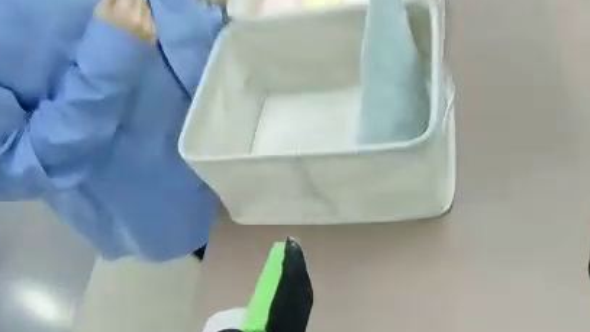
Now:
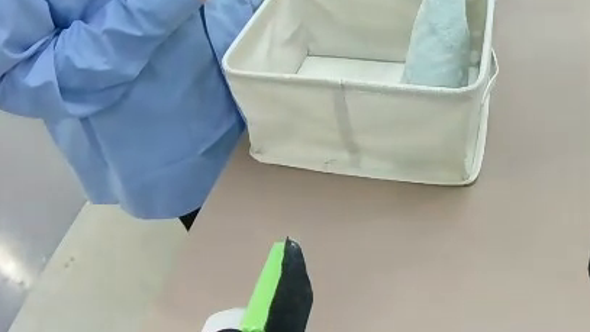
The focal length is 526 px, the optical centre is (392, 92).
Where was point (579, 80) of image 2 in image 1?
[544, 67]
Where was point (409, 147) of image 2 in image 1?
[379, 193]
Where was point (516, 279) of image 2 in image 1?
[505, 303]
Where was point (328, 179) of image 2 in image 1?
[310, 229]
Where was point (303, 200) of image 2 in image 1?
hidden
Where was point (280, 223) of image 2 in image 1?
hidden
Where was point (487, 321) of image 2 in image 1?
out of view
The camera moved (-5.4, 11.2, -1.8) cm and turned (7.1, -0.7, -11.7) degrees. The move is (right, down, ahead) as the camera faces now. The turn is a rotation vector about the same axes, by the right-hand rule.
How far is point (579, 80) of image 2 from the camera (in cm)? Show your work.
Same point in image 1: (544, 67)
Lens distortion: too large to triangulate
Depth ≈ 70.9 cm
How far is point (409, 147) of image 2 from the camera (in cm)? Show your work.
Same point in image 1: (379, 193)
Lens distortion: small
Corrected for the turn = (379, 193) rotated by (-7.1, 0.7, 11.7) degrees = (357, 258)
Parallax in y = 258 - 147 = 111 px
Pixels from centre = 258 - 92 = 166 px
Depth = (focal length · move down - pixels from centre · move ahead) / parallax = (526 · 11.2 - 166 · (-1.8)) / 111 = (5891.2 - (-298.8)) / 111 = 6190 / 111 = 55.8 cm
